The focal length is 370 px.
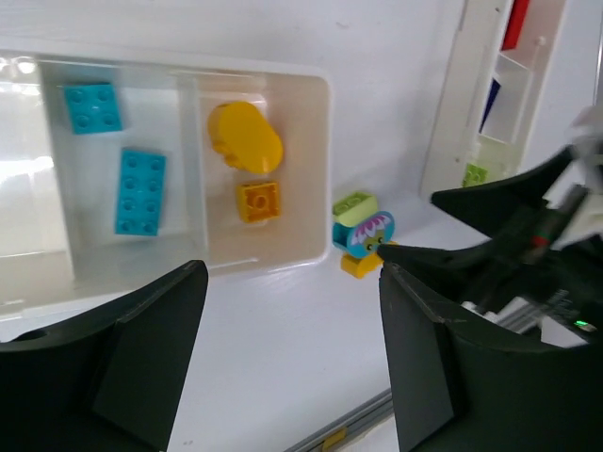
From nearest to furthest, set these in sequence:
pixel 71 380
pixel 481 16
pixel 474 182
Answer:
pixel 71 380 → pixel 481 16 → pixel 474 182

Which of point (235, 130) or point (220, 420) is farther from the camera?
point (220, 420)

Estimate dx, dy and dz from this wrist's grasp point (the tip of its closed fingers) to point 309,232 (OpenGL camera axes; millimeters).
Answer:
(12, 15, -149)

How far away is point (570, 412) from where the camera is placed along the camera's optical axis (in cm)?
4.4

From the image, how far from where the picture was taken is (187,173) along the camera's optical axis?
29.3 cm

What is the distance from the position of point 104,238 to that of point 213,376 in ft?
0.579

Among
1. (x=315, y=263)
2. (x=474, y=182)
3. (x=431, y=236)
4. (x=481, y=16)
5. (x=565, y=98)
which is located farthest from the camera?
(x=565, y=98)

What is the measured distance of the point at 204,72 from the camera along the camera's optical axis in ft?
0.762

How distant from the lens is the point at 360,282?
0.436 meters

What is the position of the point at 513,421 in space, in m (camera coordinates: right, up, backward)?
(0.032, -0.029, -0.055)

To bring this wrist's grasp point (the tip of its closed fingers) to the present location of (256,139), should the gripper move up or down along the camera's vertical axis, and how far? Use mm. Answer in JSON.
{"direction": "up", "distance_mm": 89}

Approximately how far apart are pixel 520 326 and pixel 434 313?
64.0cm

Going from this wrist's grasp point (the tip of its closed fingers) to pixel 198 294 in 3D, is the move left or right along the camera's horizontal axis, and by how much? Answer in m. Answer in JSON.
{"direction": "left", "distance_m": 0.033}

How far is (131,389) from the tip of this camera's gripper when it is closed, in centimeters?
7.3

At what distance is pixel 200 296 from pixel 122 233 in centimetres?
16.6

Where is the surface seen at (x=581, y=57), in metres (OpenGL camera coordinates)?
(0.408, 0.250, -0.534)

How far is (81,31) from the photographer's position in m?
0.257

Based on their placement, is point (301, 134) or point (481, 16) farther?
point (481, 16)

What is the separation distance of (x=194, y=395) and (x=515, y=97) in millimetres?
488

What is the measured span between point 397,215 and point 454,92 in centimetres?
14.9

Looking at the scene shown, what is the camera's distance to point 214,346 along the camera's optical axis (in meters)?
0.366

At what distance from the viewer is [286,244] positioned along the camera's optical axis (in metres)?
0.311

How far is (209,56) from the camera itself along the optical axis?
217 mm

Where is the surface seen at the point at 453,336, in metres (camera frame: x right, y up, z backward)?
(0.031, -0.022, -0.075)

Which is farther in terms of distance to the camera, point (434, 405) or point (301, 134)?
point (301, 134)

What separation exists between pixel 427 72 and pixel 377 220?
0.178m

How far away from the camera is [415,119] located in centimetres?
41.6
